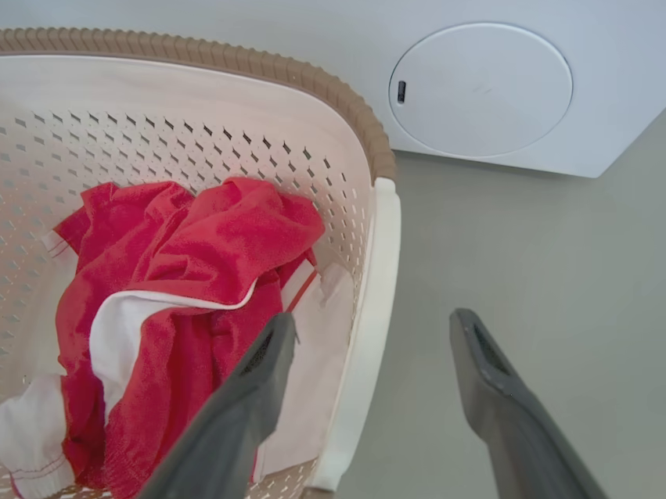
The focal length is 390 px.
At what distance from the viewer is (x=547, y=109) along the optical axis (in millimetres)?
219

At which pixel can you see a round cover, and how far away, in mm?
(484, 93), 221 mm

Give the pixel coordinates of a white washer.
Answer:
[609, 22]

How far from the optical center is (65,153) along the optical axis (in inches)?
10.84

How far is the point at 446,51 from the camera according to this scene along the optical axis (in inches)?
7.83

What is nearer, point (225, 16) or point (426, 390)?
point (225, 16)

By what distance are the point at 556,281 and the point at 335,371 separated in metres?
0.17

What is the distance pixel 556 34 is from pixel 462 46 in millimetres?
44

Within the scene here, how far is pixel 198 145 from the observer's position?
248 mm

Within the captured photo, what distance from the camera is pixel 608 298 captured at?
9.88 inches

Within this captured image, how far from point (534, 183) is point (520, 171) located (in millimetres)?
14

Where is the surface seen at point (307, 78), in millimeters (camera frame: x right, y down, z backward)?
(-11, -75, -171)

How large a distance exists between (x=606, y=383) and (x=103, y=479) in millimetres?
296

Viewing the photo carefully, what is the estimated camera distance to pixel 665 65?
0.17 m

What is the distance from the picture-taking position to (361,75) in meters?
0.23

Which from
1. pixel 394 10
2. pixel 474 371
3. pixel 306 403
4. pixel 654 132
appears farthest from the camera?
pixel 654 132

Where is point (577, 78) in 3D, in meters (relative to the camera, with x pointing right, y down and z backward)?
(0.130, -0.091, -0.193)

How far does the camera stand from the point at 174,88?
0.21 m
